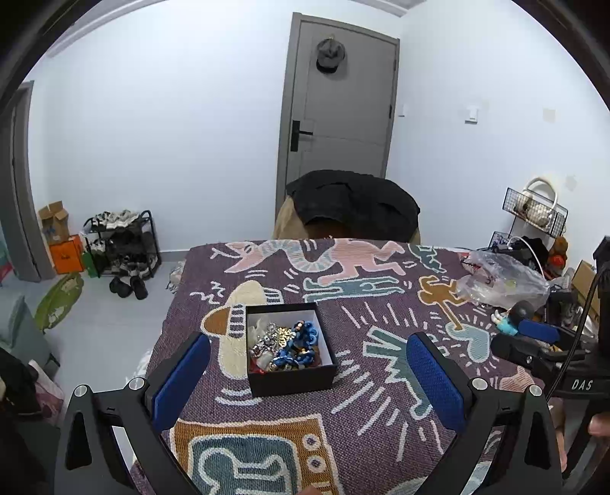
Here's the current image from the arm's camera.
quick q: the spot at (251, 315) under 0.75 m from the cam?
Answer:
yes
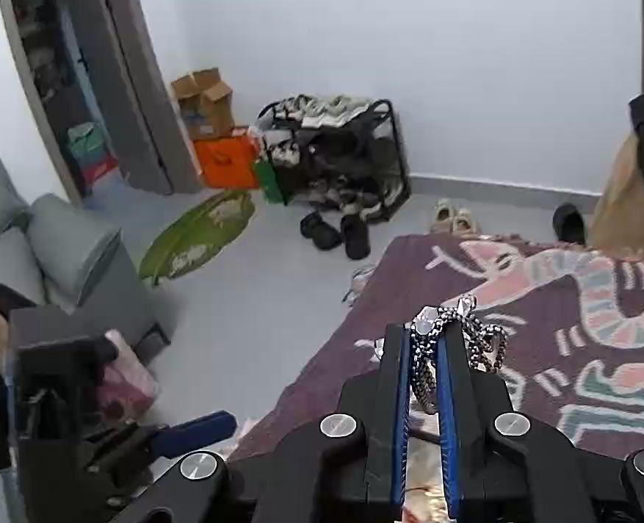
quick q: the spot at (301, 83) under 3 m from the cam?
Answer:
yes
